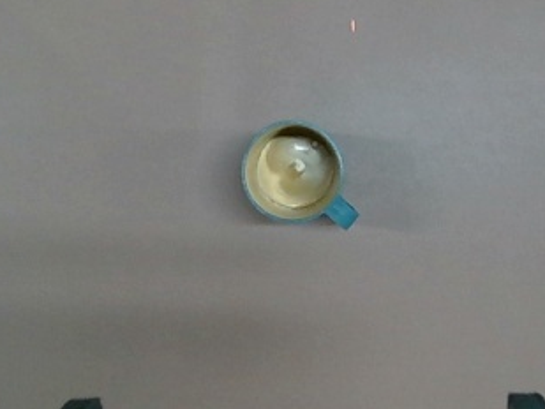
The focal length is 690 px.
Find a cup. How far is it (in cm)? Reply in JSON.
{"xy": [290, 164], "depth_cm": 63.6}
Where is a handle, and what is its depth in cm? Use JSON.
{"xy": [341, 210], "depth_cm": 62.1}
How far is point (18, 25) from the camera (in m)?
0.63
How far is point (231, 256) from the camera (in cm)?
63.5
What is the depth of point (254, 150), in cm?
62.0
